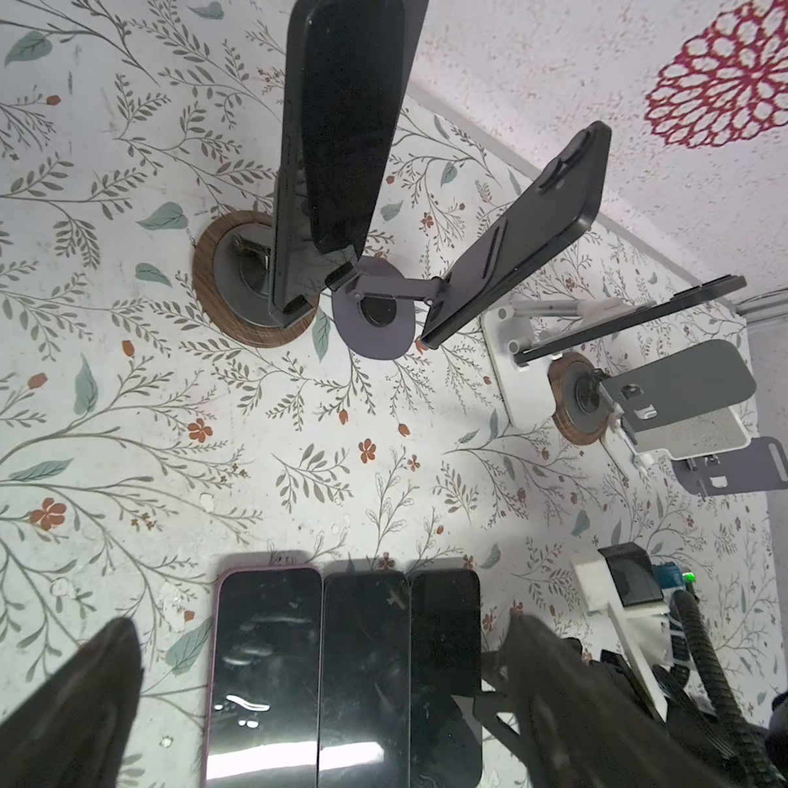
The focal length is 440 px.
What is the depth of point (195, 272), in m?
0.293
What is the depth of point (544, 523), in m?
0.422
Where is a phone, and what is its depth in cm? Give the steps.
Position in the image: (268, 625)
Edge pixels: (210, 675), (319, 679)
Size in pixels = √((319 − 210)² + (679 − 675)²) = 109 px
Actual size ≈ 7.0 cm
Distance from the camera = focal length × actual size ÷ size in pixels = 440 × 7.0 ÷ 109 = 28.3 cm
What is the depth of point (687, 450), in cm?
45.8
